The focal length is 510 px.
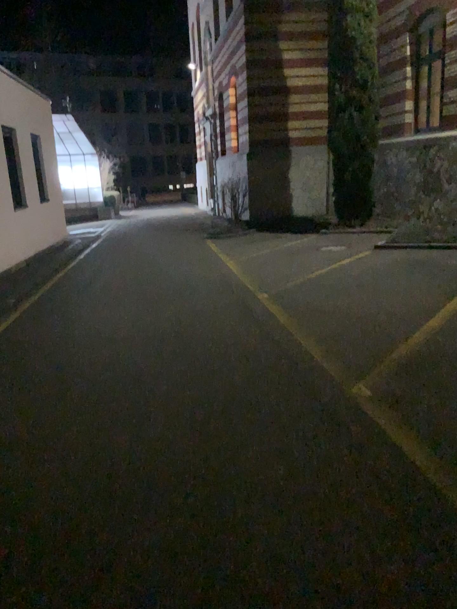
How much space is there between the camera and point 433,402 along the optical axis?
10.9ft

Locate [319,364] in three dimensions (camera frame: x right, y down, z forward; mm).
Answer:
(767, 555, 4242)

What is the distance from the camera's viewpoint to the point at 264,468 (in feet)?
9.02

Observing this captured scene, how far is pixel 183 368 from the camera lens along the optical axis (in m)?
4.38

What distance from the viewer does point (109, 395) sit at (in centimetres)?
394

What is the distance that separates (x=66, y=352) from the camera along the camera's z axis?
494cm

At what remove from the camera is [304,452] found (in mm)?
2879

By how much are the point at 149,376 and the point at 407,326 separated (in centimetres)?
251

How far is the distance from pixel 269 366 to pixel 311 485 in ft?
5.79

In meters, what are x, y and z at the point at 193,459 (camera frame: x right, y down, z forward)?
(-0.20, 0.93, 2.91)

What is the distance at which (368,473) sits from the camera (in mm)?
2613

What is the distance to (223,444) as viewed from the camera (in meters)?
3.04

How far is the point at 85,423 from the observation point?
3477mm

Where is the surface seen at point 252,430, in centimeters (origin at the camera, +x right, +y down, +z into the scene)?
(16, 84, 318)
